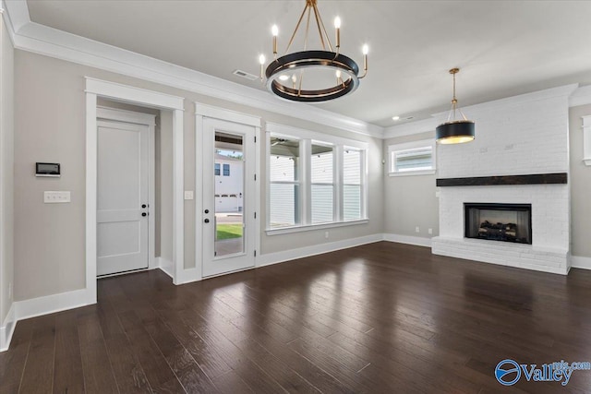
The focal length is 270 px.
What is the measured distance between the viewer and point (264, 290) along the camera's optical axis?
3.57 metres

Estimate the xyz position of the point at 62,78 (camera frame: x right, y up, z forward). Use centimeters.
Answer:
(-257, 130, 297)

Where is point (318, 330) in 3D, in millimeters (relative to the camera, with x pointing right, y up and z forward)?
(212, -1252, 2516)

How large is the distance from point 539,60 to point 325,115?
3388 millimetres

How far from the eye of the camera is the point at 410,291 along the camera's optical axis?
11.5 feet

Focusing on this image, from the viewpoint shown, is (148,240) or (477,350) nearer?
(477,350)

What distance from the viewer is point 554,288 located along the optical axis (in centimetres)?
358

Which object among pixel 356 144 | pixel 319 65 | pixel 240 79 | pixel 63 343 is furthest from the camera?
pixel 356 144

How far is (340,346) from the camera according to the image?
2.25 m

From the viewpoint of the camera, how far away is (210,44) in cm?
317

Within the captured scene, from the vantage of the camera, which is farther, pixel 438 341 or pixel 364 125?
pixel 364 125

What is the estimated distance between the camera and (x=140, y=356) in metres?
2.11

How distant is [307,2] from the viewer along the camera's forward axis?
2111 mm

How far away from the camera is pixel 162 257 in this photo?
4555 mm

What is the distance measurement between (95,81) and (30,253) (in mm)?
2004

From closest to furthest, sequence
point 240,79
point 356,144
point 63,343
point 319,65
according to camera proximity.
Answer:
point 319,65 < point 63,343 < point 240,79 < point 356,144

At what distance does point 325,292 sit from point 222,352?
65.1 inches

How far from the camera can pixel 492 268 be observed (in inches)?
181

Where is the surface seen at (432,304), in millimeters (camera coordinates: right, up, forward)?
(1568, -1236, 3076)

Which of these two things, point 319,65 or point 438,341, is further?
point 438,341

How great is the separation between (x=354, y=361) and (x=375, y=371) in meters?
0.17

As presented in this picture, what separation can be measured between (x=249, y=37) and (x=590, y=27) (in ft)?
11.9

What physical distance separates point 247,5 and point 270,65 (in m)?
0.92
